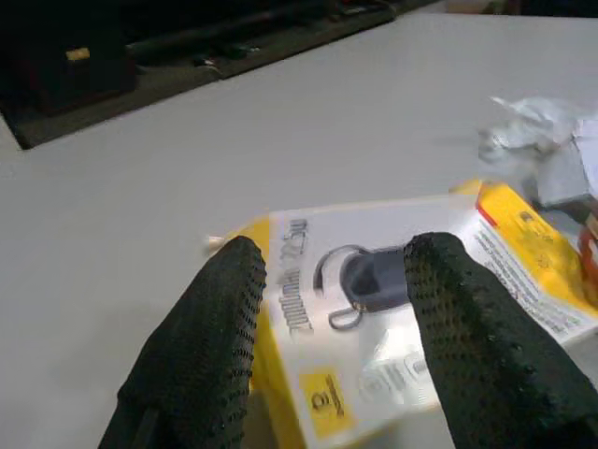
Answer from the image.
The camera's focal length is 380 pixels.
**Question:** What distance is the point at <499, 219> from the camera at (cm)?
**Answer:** 22.2 cm

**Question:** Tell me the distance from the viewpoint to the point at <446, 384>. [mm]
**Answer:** 77 mm

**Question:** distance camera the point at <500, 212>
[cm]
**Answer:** 22.5 cm

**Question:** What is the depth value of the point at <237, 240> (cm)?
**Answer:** 10.2 cm

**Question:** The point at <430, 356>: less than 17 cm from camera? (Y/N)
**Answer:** Y

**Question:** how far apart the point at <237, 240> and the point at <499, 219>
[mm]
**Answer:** 180 mm

